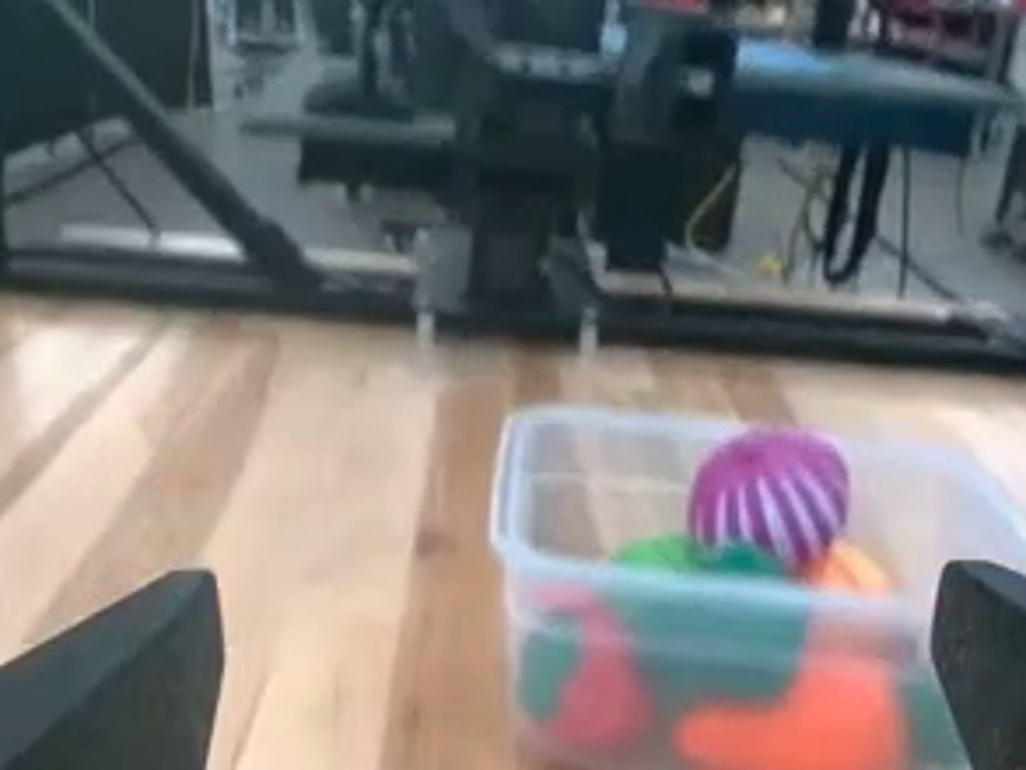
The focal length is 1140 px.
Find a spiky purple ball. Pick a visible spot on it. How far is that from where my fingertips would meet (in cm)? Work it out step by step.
Where the fingertips would meet: pixel (584, 610), depth ≈ 10.9 cm
Spiky purple ball: pixel (772, 491), depth ≈ 37.4 cm
Ahead = object depth - fingertip depth = 37.4 - 10.9 = 26.5 cm
Right of the fingertips ≈ 8.8 cm
Down from the fingertips ≈ 0.6 cm
Total distance = √(ahead² + right² + down²) = √(26.5² + 8.8² + 0.6²) = 27.9 cm
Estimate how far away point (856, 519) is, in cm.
43.0
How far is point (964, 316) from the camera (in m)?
0.833
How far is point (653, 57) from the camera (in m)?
0.529
